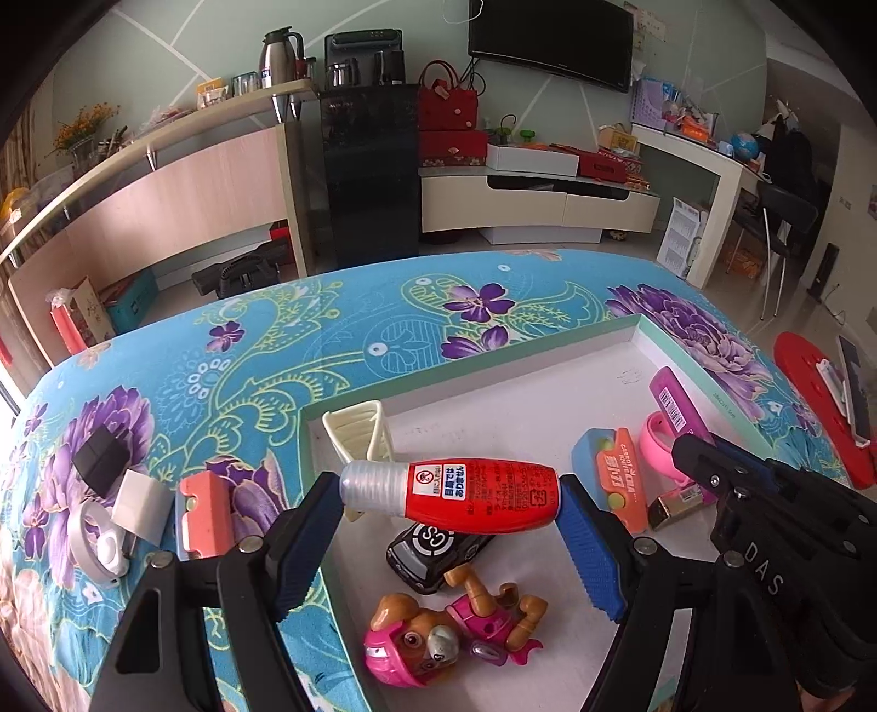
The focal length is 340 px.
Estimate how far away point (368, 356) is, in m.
0.256
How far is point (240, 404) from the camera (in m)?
0.221
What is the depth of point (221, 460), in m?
0.191
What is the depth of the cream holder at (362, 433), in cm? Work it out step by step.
Actual size ≈ 2.7 cm
Edges: (332, 444), (388, 428)
Size in the image = sqrt((388 - 332)^2 + (444 - 428)^2) = 58 px
Depth = focal length * actual size / size in the image = 340 * 2.7 / 58 = 15.8 cm
